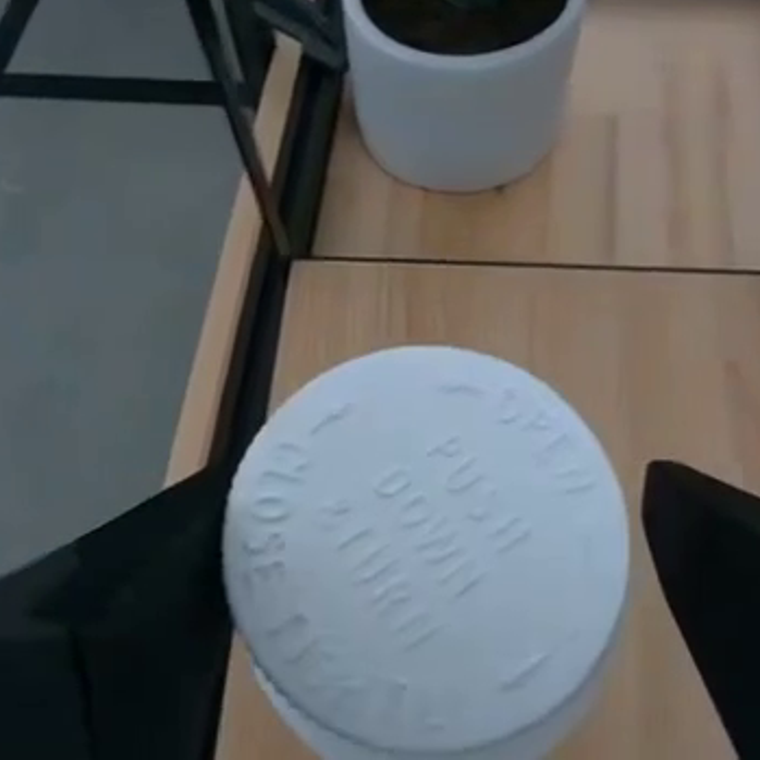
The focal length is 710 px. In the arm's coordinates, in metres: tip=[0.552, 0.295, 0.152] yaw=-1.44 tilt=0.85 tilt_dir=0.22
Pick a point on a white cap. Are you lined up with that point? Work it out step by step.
White cap: at (427, 547)
Going straight down, the gripper lands at: (464, 498)
Offset right in the image ≈ -0.004 m
Offset up in the image ≈ -0.014 m
Image right, in the arm's axes = (cos(yaw), sin(yaw)) = (cos(-1.44), sin(-1.44)) = (0.130, -0.991)
Image up, in the arm's axes = (-sin(yaw), cos(yaw)) = (0.991, 0.130)
Move = offset right × image right + offset up × image up = -0.004 × (0.130, -0.991) + (-0.014) × (0.991, 0.130) = (-0.014, 0.002) m
New position = tip + move = (0.552, 0.295) + (-0.014, 0.002) = (0.538, 0.297) m
Length of the move = √((-0.014)² + 0.002²) = 0.014 m
Lined up (within 0.02 m)? 0.014 < 0.02, so yes
